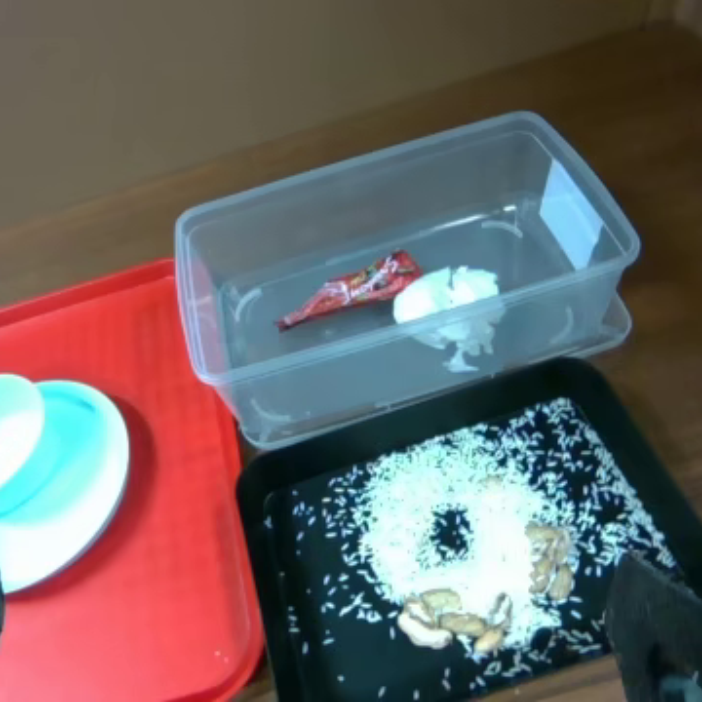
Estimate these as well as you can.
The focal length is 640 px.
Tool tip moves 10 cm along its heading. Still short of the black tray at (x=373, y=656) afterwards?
yes
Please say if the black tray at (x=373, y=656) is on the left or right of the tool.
right
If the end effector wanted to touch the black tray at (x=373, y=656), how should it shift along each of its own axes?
4.2 cm to the right, 26.8 cm down and 20.9 cm forward
